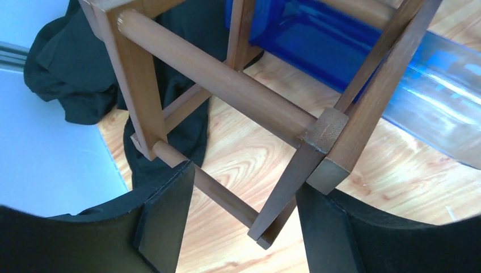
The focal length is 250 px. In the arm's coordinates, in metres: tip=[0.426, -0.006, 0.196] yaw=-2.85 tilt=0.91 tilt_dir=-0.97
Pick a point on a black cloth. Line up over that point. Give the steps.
Black cloth: at (69, 74)
Where the gripper would land: (295, 151)
Gap right in the image ≈ -0.277 m
Gap up in the image ≈ 0.094 m
Image right, in the arm's axes = (cos(yaw), sin(yaw)) = (cos(-2.85), sin(-2.85)) = (-0.958, -0.287)
Image up, in the arm's axes = (-sin(yaw), cos(yaw)) = (0.287, -0.958)
Move = gap right × image right + gap up × image up = -0.277 × (-0.958, -0.287) + 0.094 × (0.287, -0.958) = (0.292, -0.011) m
New position = tip + move = (0.426, -0.006) + (0.292, -0.011) = (0.718, -0.017) m
Distance to move = √(0.292² + (-0.011)²) = 0.292 m
Already lined up (within 0.02 m)? 0.292 ≥ 0.02, so no
